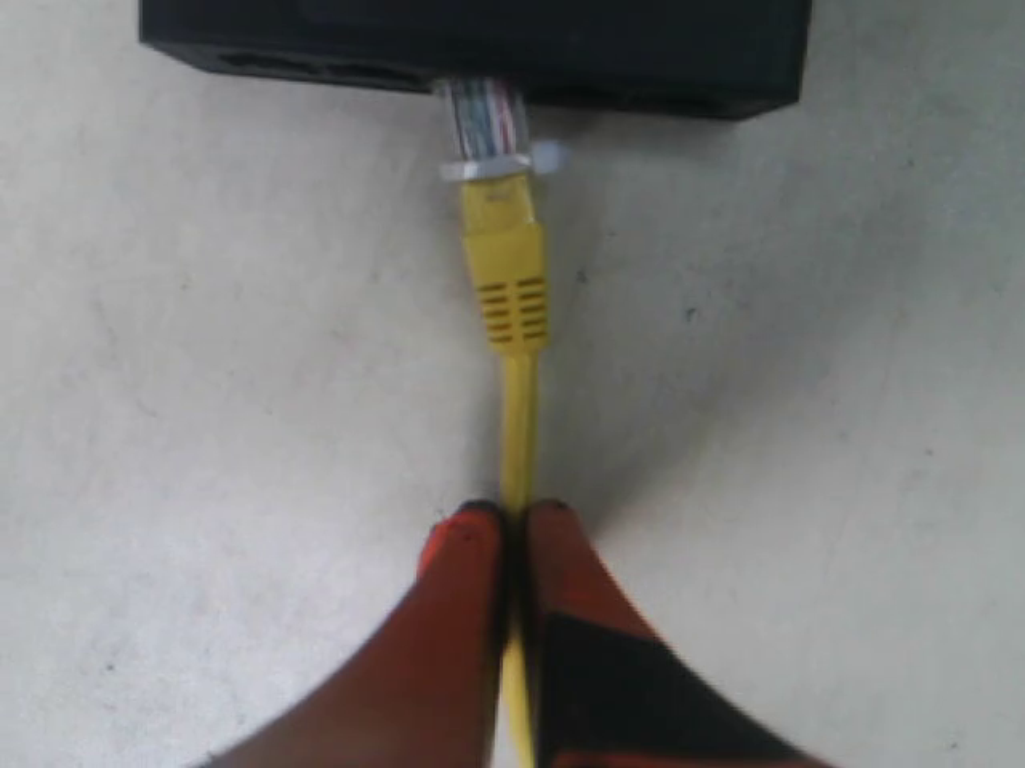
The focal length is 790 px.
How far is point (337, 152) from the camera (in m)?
0.12
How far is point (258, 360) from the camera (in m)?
0.12
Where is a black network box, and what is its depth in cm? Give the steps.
Location: (681, 56)
Endpoints: (178, 59), (803, 59)
Size in the image = 803 − 178 = 625 px
True size ≈ 7.8 cm
Depth = focal length × true size ÷ size in the image = 790 × 7.8 ÷ 625 = 9.9 cm
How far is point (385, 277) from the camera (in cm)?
12.4
